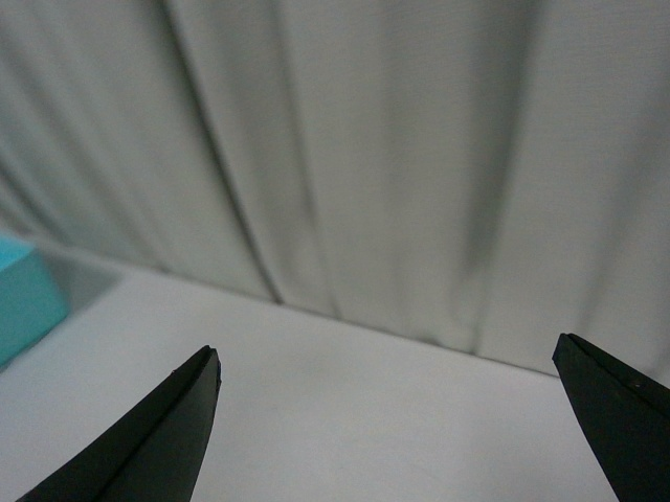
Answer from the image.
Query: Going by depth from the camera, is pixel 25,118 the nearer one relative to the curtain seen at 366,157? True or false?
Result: False
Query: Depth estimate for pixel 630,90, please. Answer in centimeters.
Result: 20.5 cm
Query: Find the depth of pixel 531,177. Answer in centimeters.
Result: 24.7 cm
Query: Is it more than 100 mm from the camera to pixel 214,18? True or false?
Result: True
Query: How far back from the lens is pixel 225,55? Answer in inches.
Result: 11.5 in
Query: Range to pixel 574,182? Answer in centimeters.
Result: 24.1 cm
